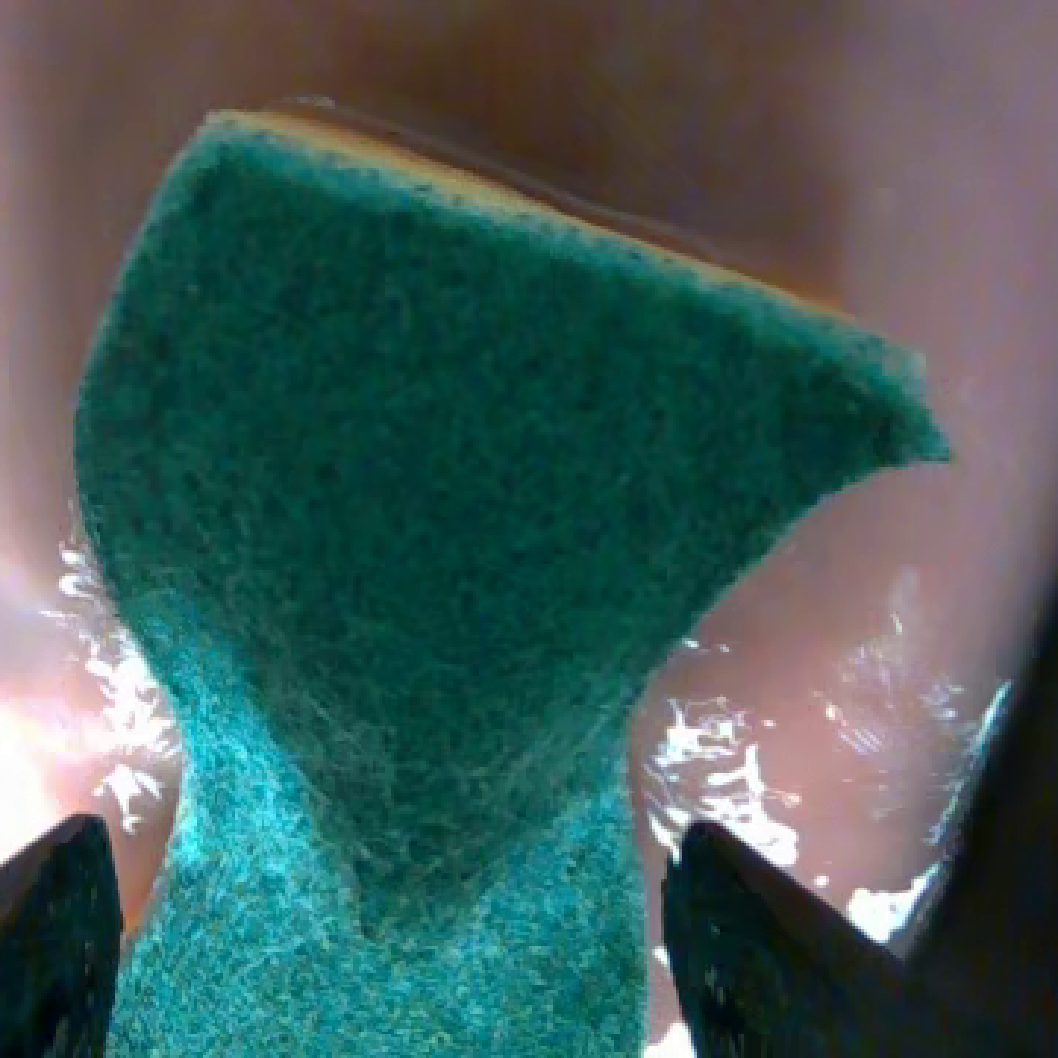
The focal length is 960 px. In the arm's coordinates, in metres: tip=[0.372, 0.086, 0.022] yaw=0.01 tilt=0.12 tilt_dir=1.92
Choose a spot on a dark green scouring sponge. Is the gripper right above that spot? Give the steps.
Dark green scouring sponge: at (465, 427)
Spot straight below the gripper: (384, 868)
Offset right in the image ≈ 0.006 m
Offset up in the image ≈ 0.046 m
Image right, in the arm's axes = (cos(yaw), sin(yaw)) = (cos(0.01), sin(0.01)) = (1.000, 0.010)
Image up, in the arm's axes = (-sin(yaw), cos(yaw)) = (-0.010, 1.000)
Move = offset right × image right + offset up × image up = 0.006 × (1.000, 0.010) + 0.046 × (-0.010, 1.000) = (0.006, 0.046) m
New position = tip + move = (0.372, 0.086) + (0.006, 0.046) = (0.378, 0.132) m
Length of the move = √(0.006² + 0.046²) = 0.046 m
Lined up (within 0.02 m)? 0.046 ≥ 0.02, so no
